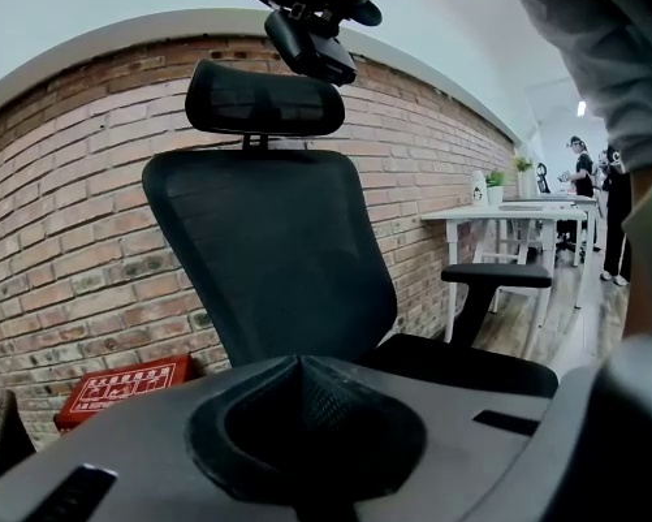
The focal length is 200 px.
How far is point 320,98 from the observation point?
1.297ft

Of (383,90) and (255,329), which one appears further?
(383,90)

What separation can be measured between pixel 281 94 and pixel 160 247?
0.489 m

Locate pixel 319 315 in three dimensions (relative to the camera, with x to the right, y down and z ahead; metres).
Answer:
(-0.013, 0.119, 0.419)

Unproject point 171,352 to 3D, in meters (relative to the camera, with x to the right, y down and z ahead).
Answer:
(-0.442, 0.272, 0.434)

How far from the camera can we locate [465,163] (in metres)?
1.071

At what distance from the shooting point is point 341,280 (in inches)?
18.27

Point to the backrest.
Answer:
(272, 258)

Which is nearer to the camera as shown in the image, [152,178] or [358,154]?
[152,178]

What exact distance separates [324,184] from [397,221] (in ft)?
1.427

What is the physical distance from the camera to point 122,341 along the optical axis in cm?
36.6

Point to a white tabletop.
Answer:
(505, 208)

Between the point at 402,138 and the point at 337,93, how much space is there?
18.66 inches

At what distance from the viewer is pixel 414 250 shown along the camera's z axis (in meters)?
0.870

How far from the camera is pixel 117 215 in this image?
1.126 feet

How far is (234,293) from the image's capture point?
0.327m

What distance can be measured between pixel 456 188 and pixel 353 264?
97.2 centimetres

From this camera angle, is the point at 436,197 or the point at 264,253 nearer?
the point at 264,253

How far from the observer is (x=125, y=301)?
37.7cm

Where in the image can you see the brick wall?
(38, 232)
